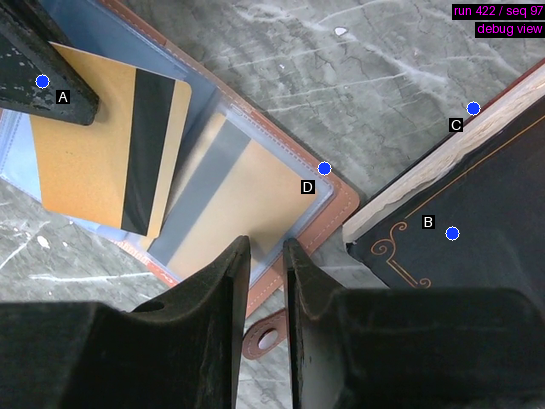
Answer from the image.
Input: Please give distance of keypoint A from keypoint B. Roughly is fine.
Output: Roughly 15 cm
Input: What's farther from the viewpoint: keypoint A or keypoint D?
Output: Keypoint D
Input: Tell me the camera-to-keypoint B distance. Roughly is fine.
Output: Roughly 12 cm
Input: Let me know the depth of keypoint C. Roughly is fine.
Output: Roughly 12 cm
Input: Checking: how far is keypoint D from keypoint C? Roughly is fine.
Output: Roughly 6 cm
